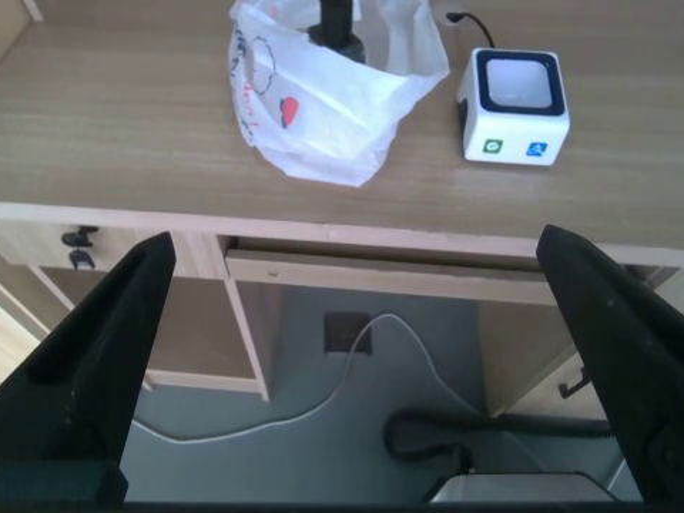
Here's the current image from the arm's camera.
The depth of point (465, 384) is 1.068 metres.
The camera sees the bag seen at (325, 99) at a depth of 0.399 metres.
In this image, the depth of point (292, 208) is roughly 0.452 metres.
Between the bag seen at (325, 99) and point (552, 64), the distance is 0.252 metres.
